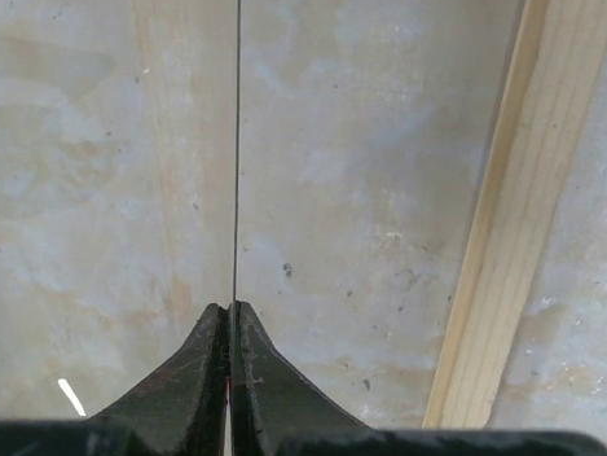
Work out how far the spot at pixel <75, 400> is from the camera's viewpoint. [cm] Just the number. 30.7
Work out how far the spot at pixel <589, 286> is from the camera's viewpoint. [cm] Just the number. 18.2
Work out how far the spot at pixel <385, 127> is from the camera's viewpoint. [cm] Just the number. 18.5
Work out how far the spot at pixel <368, 4> is from the camera's viewpoint. [cm] Just the number. 17.3
Work out how far the spot at pixel <451, 350> is from the camera's viewpoint. [cm] Just the number. 20.8
Work out how far the spot at pixel <331, 187> is from the camera's viewpoint. [cm] Just the number. 20.0
